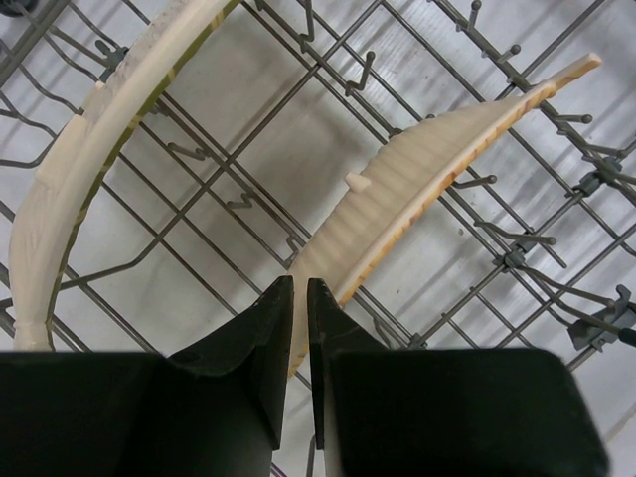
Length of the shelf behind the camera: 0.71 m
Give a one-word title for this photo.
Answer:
Dishrack
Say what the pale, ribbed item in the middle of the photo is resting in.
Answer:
a metal wire rack
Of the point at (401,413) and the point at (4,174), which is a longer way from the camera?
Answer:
The point at (4,174).
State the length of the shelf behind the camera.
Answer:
0.71 m
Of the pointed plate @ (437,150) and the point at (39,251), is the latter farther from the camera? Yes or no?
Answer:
No.
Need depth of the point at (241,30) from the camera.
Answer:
304 millimetres.
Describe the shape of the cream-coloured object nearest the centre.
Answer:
It is long and slightly curved, narrowing to a tip at its upper end.
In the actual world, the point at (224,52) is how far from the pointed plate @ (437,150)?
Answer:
225 millimetres.
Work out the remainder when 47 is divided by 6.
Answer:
5
